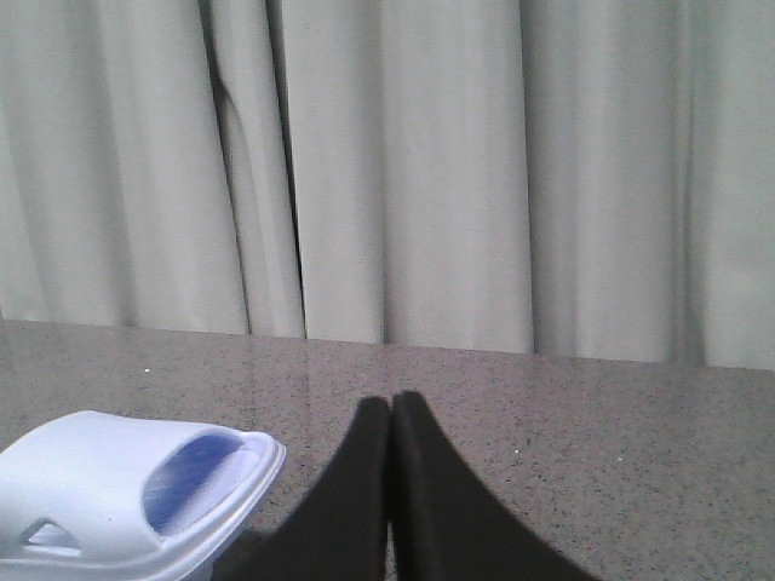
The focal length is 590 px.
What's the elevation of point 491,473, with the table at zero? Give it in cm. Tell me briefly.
Measured up from the table, point 491,473 is at 0.0 cm.
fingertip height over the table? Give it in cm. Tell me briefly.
The fingertips are 17.9 cm off the table.
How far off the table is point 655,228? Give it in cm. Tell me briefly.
Point 655,228 is 13.6 cm above the table.
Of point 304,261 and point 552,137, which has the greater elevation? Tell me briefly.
The one that's higher is point 552,137.
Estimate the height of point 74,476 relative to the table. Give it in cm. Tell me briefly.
Measured up from the table, point 74,476 is at 9.6 cm.
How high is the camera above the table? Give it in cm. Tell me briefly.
The camera is 23.8 cm above the table.
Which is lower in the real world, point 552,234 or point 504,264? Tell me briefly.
Of point 552,234 and point 504,264, point 504,264 is lower.
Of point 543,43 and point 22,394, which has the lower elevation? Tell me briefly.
Of point 543,43 and point 22,394, point 22,394 is lower.
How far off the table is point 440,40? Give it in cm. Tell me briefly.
Measured up from the table, point 440,40 is at 32.2 cm.
